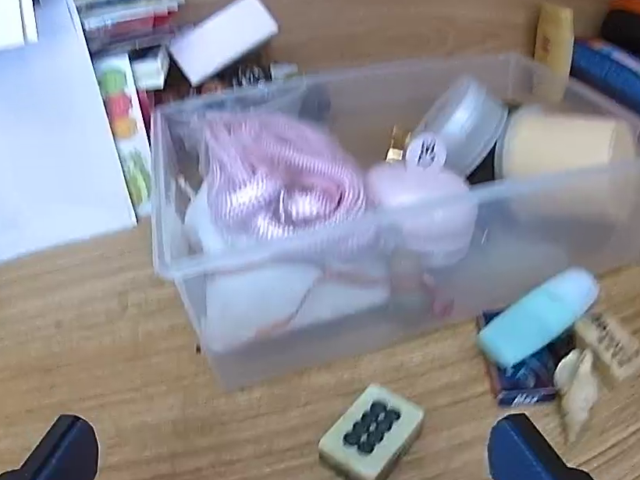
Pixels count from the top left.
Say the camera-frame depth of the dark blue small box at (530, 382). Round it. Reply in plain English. 18 cm from the camera.
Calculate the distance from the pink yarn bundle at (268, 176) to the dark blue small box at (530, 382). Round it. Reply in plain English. 14 cm
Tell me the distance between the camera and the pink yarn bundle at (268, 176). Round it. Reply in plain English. 19 cm from the camera.
